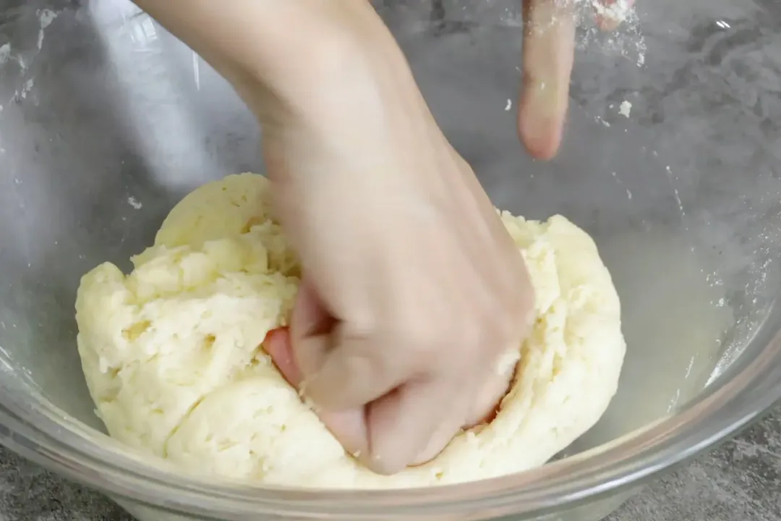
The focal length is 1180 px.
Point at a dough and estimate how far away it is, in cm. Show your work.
Location: (240, 396)
Opposite edges: (79, 341), (618, 369)
Size in pixels = sqrt((618 - 79)**2 + (369 - 341)**2) = 540 px
True size ~ 20.0 cm
Depth = focal length * true size / size in pixels = 1180 * 20.0 / 540 = 43.7 cm
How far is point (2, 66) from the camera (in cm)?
48.2
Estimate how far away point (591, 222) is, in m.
0.525
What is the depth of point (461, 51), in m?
0.542
